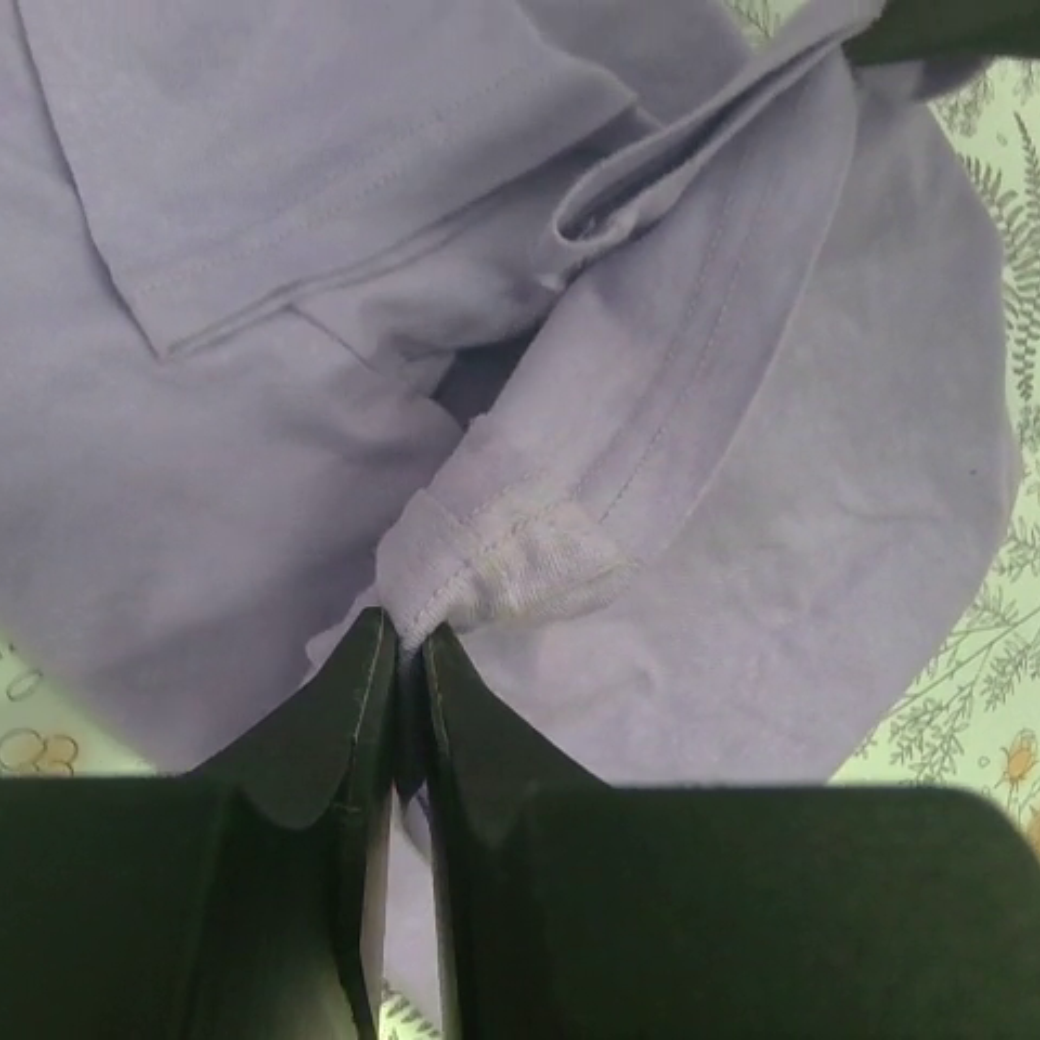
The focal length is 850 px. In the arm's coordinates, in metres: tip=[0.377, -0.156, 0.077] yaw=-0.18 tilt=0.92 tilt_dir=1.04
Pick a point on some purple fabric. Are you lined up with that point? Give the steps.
Purple fabric: pixel (113, 291)
Going straight down, the gripper lands at: (404, 630)
Gap right in the picture ≈ -0.044 m
Gap up in the picture ≈ 0.068 m
Picture right, in the arm's axes = (cos(yaw), sin(yaw)) = (cos(-0.18), sin(-0.18)) = (0.984, -0.179)
Picture up, in the arm's axes = (-sin(yaw), cos(yaw)) = (0.179, 0.984)
Move = gap right × picture right + gap up × picture up = -0.044 × (0.984, -0.179) + 0.068 × (0.179, 0.984) = (-0.031, 0.075) m
New position = tip + move = (0.377, -0.156) + (-0.031, 0.075) = (0.346, -0.081) m
Distance to move = √((-0.031)² + 0.075²) = 0.081 m
Lined up (within 0.02 m)? 0.081 ≥ 0.02, so no
